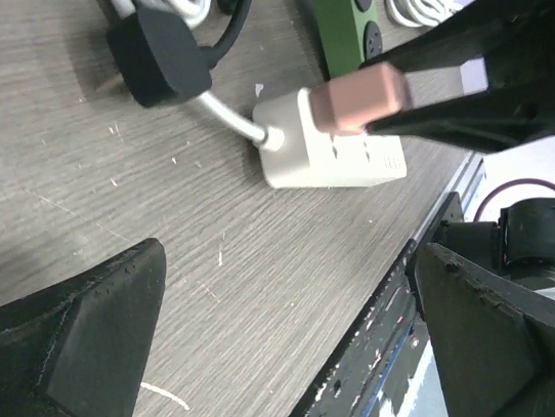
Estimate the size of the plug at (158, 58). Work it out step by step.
Real size ≈ 3.4 cm
Edge pixels: (136, 13), (180, 101)
Size in the image = √((180 - 136)² + (101 - 13)²) = 98 px
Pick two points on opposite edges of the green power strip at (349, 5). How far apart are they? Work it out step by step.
Real size ≈ 4.2 cm
Edge pixels: (315, 13), (372, 0)
Size in the image = √((372 - 315)² + (13 - 0)²) = 58 px
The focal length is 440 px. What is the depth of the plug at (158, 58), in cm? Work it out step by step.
Depth = focal length · real size / size in the image = 440 · 3.4 / 98 = 15.3 cm
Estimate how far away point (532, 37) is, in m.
0.213
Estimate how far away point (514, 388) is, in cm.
8.3
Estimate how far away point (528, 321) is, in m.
0.080
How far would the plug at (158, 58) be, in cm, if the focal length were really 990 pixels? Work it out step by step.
Depth = focal length · real size / size in the image = 990 · 3.4 / 98 = 34.3 cm
